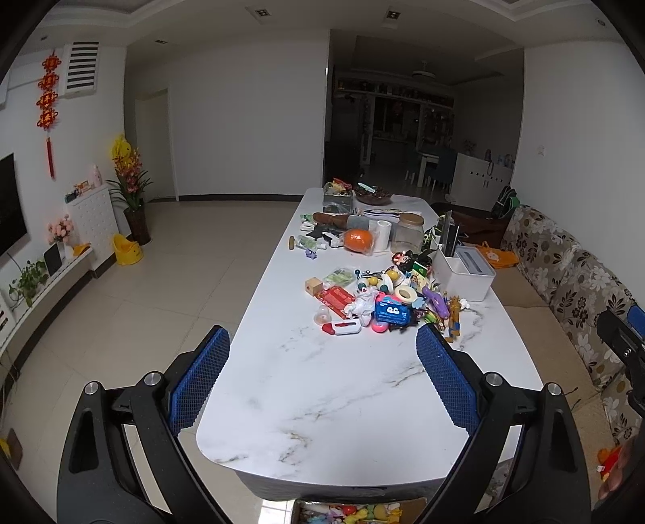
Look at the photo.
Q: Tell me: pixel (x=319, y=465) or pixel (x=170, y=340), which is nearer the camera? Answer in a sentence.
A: Of pixel (x=319, y=465) and pixel (x=170, y=340), the one in front from the camera's view is pixel (x=319, y=465).
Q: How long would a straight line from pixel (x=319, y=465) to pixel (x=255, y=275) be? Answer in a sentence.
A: Pixel (x=319, y=465) and pixel (x=255, y=275) are 5.8ft apart.
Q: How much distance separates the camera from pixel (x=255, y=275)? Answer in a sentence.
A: Pixel (x=255, y=275) appears at a camera distance of 6.5ft.
